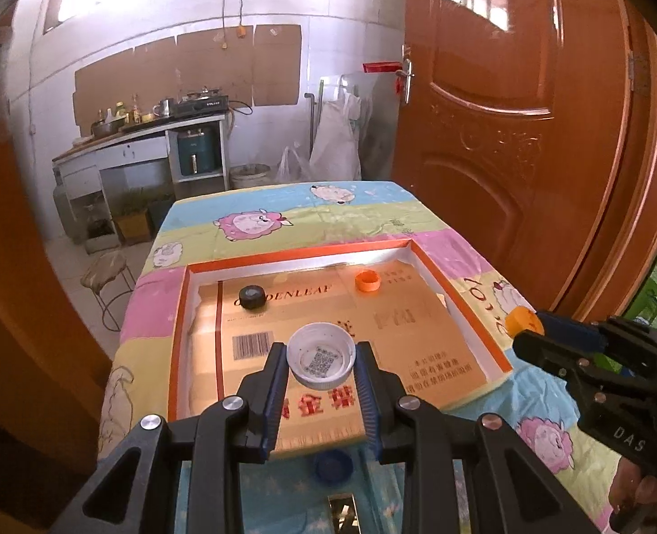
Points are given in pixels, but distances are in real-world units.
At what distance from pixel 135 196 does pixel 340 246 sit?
1.86m

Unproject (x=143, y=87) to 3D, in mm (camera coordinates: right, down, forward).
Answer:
(-1312, -1314, 1334)

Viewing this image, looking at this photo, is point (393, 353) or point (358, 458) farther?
point (393, 353)

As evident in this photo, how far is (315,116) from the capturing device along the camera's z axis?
184.9 cm

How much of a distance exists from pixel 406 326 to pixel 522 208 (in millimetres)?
521

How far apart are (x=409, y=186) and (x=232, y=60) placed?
1.57 m

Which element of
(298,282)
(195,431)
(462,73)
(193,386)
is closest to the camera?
(195,431)

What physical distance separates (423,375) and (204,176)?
1666 millimetres

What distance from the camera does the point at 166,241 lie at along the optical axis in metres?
0.41

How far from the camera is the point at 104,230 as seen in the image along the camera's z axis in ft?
4.80

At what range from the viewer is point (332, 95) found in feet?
5.95

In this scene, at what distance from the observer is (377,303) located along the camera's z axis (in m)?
0.30

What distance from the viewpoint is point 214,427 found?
6.3 cm

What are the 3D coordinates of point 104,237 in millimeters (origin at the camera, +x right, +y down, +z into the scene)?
(-1550, -229, 1444)

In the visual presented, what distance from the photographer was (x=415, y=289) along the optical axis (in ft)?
1.08

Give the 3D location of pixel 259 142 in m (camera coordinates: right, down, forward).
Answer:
(-0.503, -0.925, 1.866)

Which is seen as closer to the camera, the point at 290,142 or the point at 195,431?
the point at 195,431

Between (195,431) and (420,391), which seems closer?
(195,431)

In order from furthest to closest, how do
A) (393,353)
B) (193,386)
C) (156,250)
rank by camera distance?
(156,250) → (393,353) → (193,386)

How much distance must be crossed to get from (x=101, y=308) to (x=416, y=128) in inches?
66.29

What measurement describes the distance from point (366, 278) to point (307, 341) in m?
0.23

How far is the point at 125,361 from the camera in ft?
0.71

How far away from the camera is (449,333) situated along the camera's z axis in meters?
0.28
